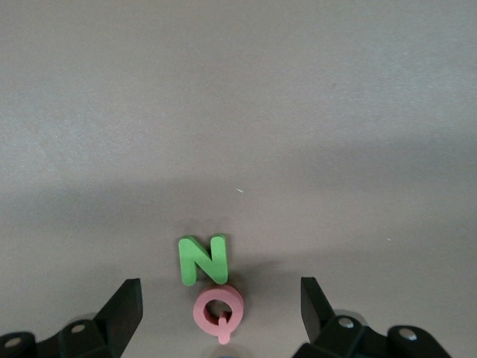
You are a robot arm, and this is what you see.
offset from gripper axis to the green letter located at (192, 255):
2.0 cm to the left, 0.8 cm up
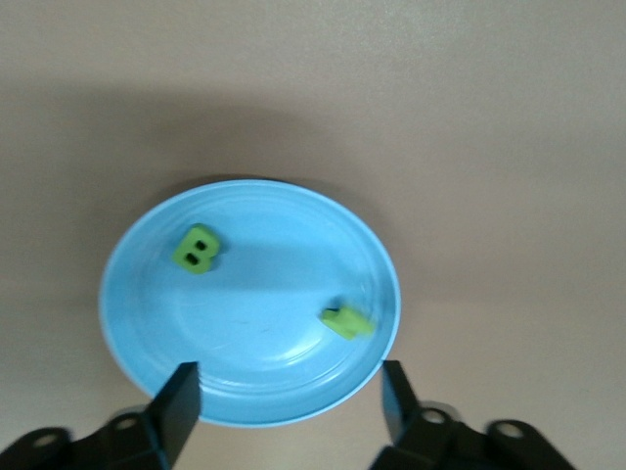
offset from gripper axis to the blue plate located at (298, 257):
0.1 cm to the right, 3.4 cm up
